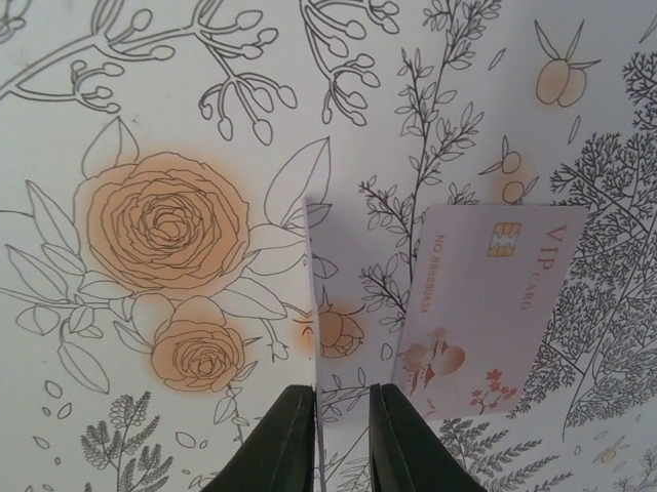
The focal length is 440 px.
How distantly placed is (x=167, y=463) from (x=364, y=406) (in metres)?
0.07

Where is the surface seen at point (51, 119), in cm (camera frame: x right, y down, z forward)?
(-5.8, -2.7, 9.4)

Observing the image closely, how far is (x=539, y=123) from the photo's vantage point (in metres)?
0.12

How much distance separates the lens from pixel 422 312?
0.451 ft

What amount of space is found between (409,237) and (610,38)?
0.234ft

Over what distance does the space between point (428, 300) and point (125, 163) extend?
0.302 feet

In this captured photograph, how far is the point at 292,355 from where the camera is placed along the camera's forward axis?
0.14 meters

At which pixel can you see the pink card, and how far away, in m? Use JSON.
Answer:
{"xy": [487, 297], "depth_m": 0.140}

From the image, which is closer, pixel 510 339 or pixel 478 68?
pixel 478 68

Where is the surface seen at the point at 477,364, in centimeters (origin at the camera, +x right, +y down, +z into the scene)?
(5.3, 4.2, 15.3)

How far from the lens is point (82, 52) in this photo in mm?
89

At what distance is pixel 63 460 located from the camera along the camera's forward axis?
0.14 meters

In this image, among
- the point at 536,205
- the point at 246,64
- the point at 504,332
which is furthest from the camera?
the point at 504,332

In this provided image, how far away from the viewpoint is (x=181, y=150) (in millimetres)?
102

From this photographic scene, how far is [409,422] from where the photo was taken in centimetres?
7.1

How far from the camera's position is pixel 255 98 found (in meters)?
0.10

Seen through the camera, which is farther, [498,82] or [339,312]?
[339,312]

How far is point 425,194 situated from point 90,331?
0.318 feet
